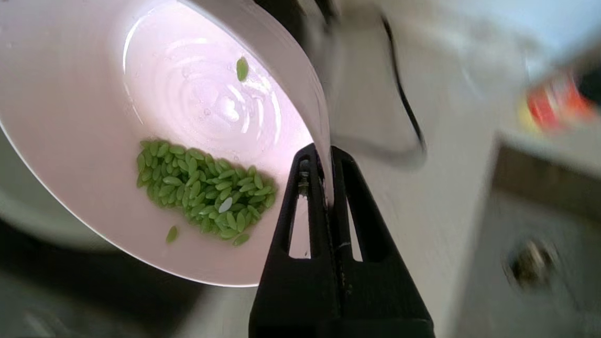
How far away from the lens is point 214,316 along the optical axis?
385 mm

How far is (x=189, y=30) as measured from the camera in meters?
0.139

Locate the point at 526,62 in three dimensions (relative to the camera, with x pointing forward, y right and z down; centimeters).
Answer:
(45.9, 30.4, -14.4)

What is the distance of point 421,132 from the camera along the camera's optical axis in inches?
18.05

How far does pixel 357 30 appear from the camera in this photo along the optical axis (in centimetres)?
46.2

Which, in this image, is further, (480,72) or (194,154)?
(480,72)

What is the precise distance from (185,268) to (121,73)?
9.4cm

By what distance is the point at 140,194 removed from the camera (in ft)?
0.538

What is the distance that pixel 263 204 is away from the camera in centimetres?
16.7

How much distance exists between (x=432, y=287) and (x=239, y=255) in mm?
344

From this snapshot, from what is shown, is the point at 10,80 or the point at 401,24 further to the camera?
the point at 401,24

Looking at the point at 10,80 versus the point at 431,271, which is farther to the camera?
the point at 431,271

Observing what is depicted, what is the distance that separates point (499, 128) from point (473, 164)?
0.224ft

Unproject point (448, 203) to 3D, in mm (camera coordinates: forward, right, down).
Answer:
(447, 194, 45)

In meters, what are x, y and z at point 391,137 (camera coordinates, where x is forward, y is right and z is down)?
(0.451, 0.120, -0.042)

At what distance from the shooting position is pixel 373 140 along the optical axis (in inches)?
17.52

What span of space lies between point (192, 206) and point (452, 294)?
0.386 m

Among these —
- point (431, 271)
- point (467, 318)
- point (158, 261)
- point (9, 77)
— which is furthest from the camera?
point (467, 318)

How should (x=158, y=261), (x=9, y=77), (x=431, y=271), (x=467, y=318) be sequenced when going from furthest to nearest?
(x=467, y=318), (x=431, y=271), (x=158, y=261), (x=9, y=77)

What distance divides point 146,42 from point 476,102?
0.458m

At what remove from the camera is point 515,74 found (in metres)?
0.455

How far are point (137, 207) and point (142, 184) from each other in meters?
0.012

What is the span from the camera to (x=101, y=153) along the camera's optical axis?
0.154 meters
